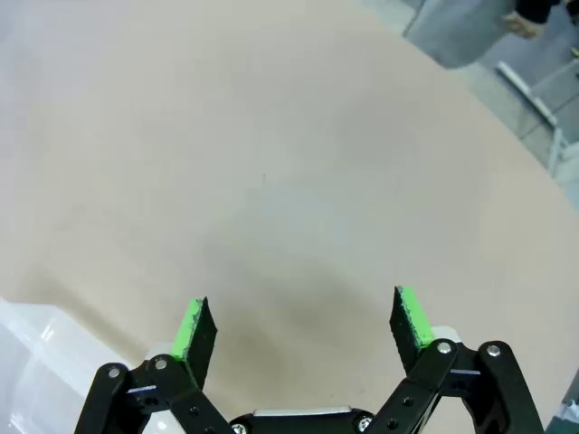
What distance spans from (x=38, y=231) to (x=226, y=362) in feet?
0.627

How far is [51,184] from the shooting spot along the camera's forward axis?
22.5cm

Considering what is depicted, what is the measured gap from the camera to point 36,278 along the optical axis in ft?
0.706

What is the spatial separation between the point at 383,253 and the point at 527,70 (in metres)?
2.126

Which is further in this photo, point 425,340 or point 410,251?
point 410,251

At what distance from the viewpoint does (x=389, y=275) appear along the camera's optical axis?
0.253 m

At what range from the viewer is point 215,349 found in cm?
23.1

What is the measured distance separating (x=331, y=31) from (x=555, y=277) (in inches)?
14.00

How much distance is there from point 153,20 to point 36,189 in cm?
18.8

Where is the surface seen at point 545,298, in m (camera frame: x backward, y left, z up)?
(-0.275, -0.279, -0.082)

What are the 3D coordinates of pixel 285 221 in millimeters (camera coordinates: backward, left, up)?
(-247, 3, 1)

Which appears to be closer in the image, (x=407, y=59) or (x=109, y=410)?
(x=109, y=410)

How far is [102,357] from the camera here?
21.7 centimetres

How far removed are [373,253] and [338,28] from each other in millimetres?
211

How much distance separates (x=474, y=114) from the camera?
283 millimetres

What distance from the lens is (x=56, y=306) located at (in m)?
0.216

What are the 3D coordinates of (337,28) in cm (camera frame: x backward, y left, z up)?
(-27.2, -4.5, 18.6)

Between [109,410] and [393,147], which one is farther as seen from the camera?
[393,147]

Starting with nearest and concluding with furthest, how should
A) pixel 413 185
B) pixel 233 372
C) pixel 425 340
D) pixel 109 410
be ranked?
1. pixel 109 410
2. pixel 425 340
3. pixel 233 372
4. pixel 413 185

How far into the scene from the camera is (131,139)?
0.780 ft

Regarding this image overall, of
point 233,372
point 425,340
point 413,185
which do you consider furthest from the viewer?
point 413,185

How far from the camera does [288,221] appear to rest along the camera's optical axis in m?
0.247

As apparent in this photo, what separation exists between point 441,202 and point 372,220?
0.069 metres
